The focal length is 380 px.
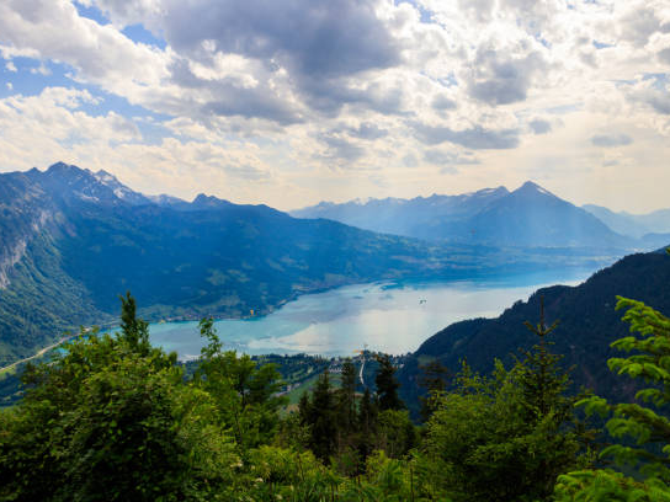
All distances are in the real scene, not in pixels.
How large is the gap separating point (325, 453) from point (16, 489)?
33489 millimetres

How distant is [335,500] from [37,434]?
321 inches

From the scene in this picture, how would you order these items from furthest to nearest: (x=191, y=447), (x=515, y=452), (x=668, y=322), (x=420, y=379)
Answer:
1. (x=420, y=379)
2. (x=515, y=452)
3. (x=191, y=447)
4. (x=668, y=322)

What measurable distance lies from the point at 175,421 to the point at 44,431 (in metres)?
4.48

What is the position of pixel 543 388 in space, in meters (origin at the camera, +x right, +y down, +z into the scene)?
(9.75, 6.45, 17.79)

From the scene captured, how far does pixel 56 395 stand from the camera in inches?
484

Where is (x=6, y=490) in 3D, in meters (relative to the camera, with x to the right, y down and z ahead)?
(-8.02, 5.87, 9.16)

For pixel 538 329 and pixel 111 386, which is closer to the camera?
pixel 111 386

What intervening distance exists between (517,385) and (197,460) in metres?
16.7

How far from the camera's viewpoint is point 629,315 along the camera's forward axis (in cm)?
763

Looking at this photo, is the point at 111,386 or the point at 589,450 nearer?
the point at 111,386

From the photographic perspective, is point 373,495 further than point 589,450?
No

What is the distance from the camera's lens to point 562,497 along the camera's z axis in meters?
6.52

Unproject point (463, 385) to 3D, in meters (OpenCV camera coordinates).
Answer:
(6.44, 6.80, 19.04)

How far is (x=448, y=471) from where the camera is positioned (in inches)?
573

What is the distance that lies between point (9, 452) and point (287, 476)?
7.77 m

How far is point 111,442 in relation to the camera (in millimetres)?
8317

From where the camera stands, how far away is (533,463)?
44.1 feet

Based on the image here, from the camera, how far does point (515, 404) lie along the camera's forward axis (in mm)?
15884

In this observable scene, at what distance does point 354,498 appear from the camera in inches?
392

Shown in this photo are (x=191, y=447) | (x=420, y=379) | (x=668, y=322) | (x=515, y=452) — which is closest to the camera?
(x=668, y=322)

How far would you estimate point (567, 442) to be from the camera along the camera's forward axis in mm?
13994

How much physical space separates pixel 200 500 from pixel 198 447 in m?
1.10
